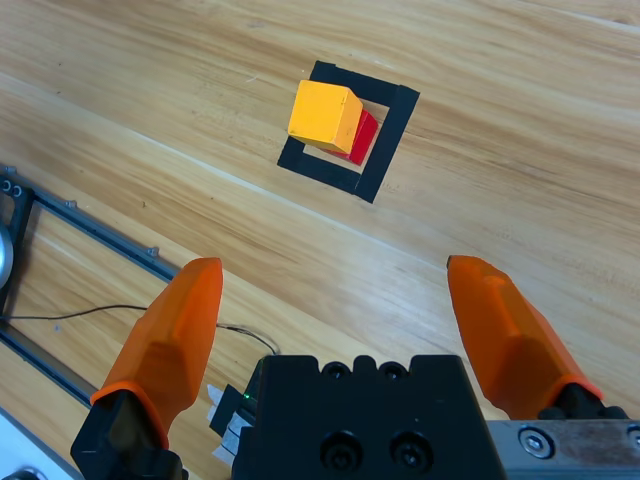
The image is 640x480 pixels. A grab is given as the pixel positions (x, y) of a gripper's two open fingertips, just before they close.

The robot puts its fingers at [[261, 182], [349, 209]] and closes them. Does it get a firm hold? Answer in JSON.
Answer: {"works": false, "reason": "misses"}

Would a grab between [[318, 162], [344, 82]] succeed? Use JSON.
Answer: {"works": true}

